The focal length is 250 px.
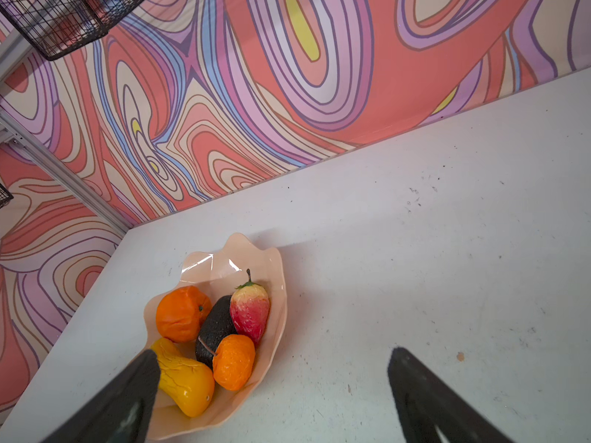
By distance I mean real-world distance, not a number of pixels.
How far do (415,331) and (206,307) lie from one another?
0.27m

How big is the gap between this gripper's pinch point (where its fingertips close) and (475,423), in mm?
61

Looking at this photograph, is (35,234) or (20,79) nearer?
(20,79)

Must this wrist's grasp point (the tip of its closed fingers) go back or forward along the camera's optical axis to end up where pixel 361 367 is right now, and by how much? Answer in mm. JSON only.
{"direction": "forward", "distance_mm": 183}

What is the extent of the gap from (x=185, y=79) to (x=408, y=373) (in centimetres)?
59.5

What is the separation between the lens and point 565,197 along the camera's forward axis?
31.5 cm

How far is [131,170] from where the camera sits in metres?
0.66

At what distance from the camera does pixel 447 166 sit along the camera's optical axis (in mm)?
411

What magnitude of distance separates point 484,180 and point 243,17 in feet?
1.50

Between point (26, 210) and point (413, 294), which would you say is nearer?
point (413, 294)

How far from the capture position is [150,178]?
2.210 feet

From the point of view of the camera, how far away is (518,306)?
26.4 centimetres

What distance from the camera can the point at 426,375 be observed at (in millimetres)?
80

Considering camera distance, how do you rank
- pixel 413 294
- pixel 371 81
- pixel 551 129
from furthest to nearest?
pixel 371 81, pixel 551 129, pixel 413 294

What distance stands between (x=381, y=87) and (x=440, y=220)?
27.7 centimetres

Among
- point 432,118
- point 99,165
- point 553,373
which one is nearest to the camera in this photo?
point 553,373

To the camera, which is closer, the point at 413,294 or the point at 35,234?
the point at 413,294

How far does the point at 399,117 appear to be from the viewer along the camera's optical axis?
52.7 cm

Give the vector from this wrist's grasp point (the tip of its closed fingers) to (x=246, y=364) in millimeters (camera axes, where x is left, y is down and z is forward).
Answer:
(45, 100, 180)

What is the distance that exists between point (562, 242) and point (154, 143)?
29.06 inches

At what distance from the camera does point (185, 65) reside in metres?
0.48

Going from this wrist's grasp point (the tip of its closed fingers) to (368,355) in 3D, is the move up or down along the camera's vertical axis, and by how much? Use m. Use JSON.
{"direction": "down", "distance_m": 0.087}

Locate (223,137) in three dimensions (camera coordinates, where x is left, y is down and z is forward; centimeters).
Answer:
(17.7, -18.9, 58.0)

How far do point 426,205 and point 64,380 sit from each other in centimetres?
71.3

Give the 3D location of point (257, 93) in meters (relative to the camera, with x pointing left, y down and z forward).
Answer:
(0.083, -0.250, 0.512)

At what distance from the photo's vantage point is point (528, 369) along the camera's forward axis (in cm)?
23.4

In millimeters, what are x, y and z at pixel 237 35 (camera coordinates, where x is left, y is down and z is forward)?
(110, -321, 449)
